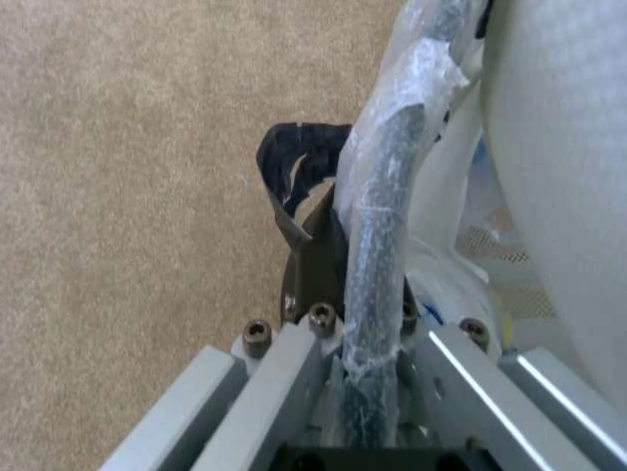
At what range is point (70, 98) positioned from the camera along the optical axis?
0.416 meters

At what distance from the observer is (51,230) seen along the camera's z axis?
366mm

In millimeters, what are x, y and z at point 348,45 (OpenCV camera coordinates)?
(54, -221, 507)

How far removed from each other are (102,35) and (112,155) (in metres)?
0.151

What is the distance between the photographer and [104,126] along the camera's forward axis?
1.346 ft

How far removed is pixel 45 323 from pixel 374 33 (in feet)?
1.729

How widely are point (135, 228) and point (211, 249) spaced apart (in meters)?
0.091

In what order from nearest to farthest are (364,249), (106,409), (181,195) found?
(364,249)
(106,409)
(181,195)

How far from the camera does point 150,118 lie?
1.383 ft

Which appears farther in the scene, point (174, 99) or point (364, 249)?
point (174, 99)

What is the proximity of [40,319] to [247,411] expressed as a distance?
1.275 ft

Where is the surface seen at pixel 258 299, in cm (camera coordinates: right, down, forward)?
(-6.3, 5.5, 37.5)

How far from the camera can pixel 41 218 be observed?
368 millimetres

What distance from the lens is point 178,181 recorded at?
0.402m

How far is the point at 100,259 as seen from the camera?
364 millimetres

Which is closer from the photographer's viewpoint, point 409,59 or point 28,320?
point 409,59

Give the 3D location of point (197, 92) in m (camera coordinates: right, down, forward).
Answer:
(-0.159, -0.147, 0.442)

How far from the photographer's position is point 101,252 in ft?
1.201

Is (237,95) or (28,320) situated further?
(237,95)

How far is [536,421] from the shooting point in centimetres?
6.3

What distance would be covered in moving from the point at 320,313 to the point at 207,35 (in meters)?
0.467

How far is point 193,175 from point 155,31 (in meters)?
0.189

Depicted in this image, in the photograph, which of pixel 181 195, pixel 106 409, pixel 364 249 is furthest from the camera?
pixel 181 195
